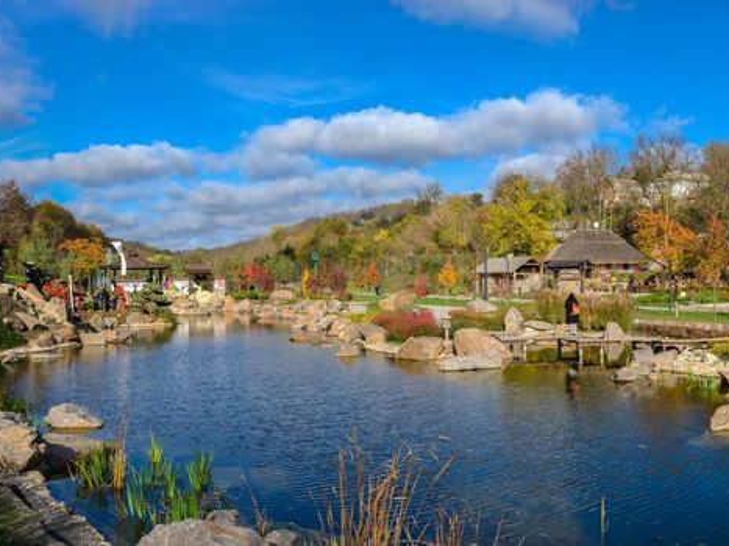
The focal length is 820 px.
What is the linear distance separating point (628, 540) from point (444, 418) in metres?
7.59

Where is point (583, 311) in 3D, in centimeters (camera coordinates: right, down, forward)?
(835, 147, 3069)

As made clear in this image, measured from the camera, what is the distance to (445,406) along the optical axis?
61.2 ft

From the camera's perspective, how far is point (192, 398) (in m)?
20.6

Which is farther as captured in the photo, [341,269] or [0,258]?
[341,269]

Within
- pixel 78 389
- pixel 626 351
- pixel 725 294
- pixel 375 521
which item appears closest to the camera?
pixel 375 521

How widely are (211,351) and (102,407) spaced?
1195cm

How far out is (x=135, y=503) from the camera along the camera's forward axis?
11.1 meters

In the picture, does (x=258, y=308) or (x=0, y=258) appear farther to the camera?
(x=258, y=308)

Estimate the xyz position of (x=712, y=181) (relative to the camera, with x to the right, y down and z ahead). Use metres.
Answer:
(23.96, -6.31, 54.28)

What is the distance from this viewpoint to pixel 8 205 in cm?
7201

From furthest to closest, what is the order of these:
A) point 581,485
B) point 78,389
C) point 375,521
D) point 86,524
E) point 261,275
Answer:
point 261,275 → point 78,389 → point 581,485 → point 86,524 → point 375,521

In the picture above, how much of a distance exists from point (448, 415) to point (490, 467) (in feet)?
14.2

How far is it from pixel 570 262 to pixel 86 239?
46075 millimetres

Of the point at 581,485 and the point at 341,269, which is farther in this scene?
the point at 341,269

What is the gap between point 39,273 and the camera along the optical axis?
45.3 metres

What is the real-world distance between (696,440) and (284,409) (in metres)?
8.92

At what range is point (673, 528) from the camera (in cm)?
1017

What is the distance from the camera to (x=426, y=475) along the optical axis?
1304 cm

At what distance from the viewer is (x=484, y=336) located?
26.4 metres

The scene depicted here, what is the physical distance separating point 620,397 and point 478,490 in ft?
28.2

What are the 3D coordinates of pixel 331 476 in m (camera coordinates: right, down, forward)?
(-0.49, 3.20, 13.09)

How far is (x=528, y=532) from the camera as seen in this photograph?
33.3ft
